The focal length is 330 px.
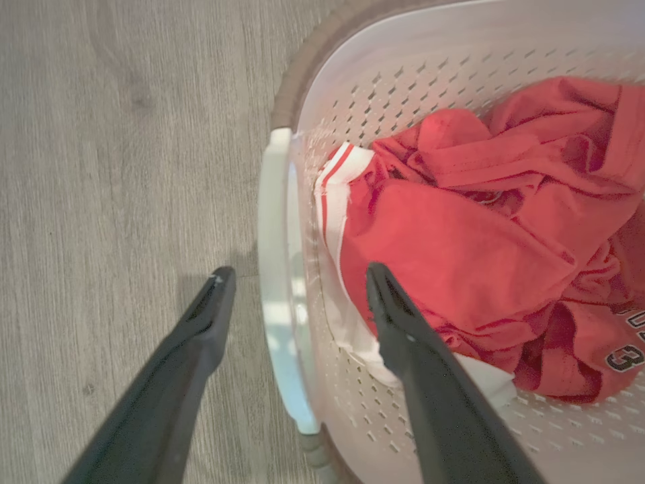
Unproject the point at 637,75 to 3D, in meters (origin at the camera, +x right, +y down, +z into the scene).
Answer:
(0.193, -0.102, 0.193)

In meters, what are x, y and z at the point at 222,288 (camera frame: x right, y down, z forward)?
(-0.029, 0.013, 0.093)

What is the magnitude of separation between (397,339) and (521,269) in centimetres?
17.9

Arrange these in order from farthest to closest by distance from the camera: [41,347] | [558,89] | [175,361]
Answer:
[41,347], [558,89], [175,361]

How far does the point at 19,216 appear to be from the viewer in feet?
0.92

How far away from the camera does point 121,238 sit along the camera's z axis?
279 millimetres

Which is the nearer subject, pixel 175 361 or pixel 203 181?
pixel 175 361

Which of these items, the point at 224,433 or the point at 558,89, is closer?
the point at 558,89

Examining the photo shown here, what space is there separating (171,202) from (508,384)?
29.1 centimetres

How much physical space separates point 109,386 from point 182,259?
125 millimetres

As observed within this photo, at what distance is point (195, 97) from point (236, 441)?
30.1cm

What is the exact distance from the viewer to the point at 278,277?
11.0cm

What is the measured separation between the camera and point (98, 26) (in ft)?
0.95

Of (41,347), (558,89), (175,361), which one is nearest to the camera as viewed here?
(175,361)

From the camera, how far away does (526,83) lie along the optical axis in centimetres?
20.4

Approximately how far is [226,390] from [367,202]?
0.638ft

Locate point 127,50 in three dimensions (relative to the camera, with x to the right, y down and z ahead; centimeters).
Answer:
(-18.1, -17.8, 28.8)

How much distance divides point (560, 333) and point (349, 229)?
0.530ft

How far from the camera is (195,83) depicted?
0.29 metres

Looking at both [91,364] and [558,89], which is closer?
[558,89]

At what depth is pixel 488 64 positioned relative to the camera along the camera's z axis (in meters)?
0.18

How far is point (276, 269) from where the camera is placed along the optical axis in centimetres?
11.0

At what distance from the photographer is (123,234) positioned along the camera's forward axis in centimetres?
27.9
